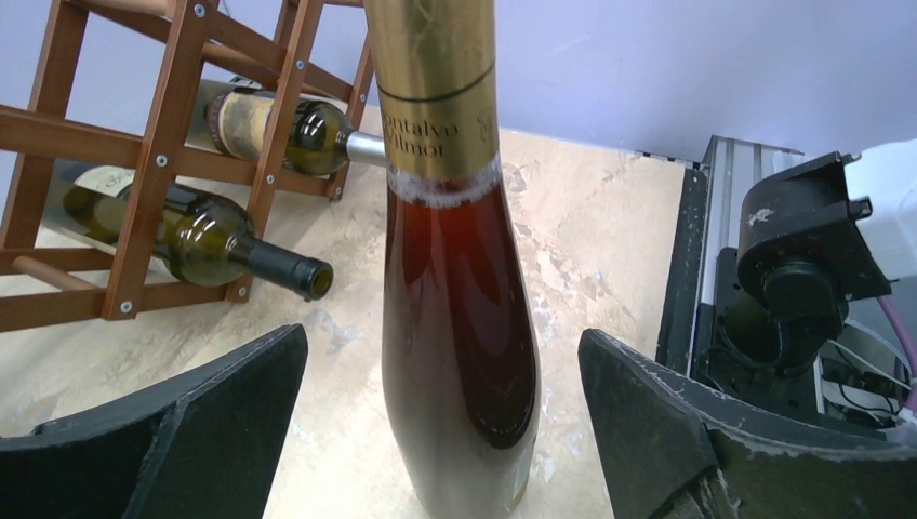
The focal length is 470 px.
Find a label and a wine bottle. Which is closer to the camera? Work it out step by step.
Label: at (440, 137), depth ≈ 10.8 cm
Wine bottle: at (230, 114), depth ≈ 45.5 cm
Compare the depths: 10.8 < 45.5
Closer: label
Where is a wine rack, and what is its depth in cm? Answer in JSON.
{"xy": [204, 38], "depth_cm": 32.2}
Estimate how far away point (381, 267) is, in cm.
45.2
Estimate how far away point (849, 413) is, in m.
0.33
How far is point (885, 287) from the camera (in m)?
0.26
